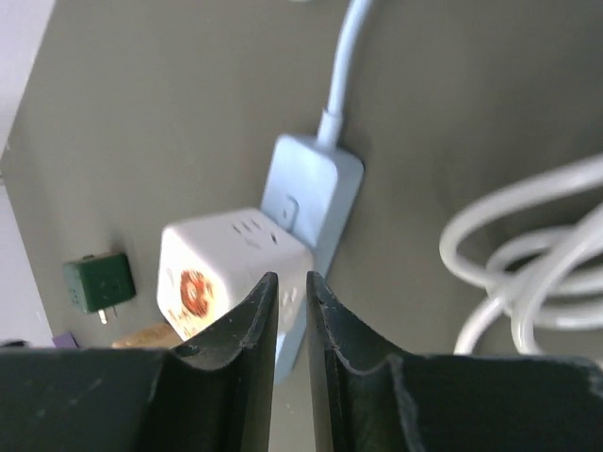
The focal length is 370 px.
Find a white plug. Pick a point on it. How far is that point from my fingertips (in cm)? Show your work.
Where the fingertips would meet: at (292, 279), depth ≈ 14.9 cm
White plug: at (214, 258), depth ≈ 16.1 cm
Forward = object depth - fingertip depth = 16.1 - 14.9 = 1.2 cm
Right of the fingertips ≈ -3.4 cm
Down from the fingertips ≈ -0.7 cm
Distance = √(forward² + right² + down²) = √(1.2² + (-3.4)² + (-0.7)²) = 3.7 cm
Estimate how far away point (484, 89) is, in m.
0.148
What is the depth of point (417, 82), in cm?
16.6
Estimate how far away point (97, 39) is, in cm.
36.8
